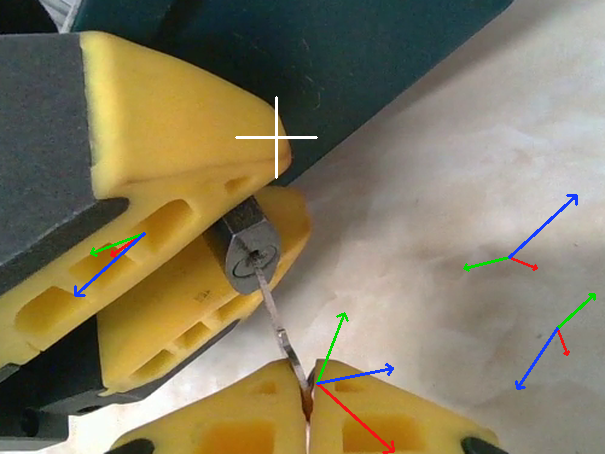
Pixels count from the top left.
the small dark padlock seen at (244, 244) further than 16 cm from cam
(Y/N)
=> N
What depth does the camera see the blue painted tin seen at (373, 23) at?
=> 10.1 cm
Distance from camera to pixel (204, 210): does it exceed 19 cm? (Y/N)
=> N
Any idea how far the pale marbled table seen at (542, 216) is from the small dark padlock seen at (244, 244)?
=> 6.9 cm
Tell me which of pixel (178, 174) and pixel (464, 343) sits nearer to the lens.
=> pixel (178, 174)
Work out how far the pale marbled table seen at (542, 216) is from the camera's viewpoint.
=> 11.0 cm
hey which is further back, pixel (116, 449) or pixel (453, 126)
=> pixel (453, 126)
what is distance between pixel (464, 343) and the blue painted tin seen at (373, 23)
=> 7.6 cm
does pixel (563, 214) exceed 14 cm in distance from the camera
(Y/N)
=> N
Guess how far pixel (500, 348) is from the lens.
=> 10.7 cm
